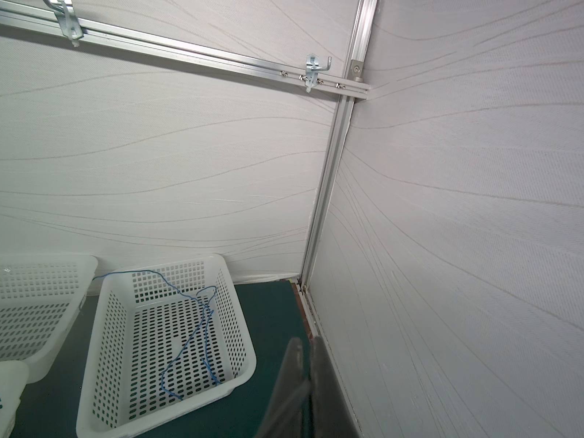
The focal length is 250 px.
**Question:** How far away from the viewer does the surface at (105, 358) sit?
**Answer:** Around 47.9 cm

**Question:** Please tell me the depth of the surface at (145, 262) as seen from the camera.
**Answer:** Around 68.3 cm

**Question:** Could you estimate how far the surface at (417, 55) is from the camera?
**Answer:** Around 39.1 cm

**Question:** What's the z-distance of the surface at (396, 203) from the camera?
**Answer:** Around 43.3 cm

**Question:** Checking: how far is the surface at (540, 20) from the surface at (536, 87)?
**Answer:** Around 6.4 cm

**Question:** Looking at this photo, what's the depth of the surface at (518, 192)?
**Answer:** Around 25.3 cm

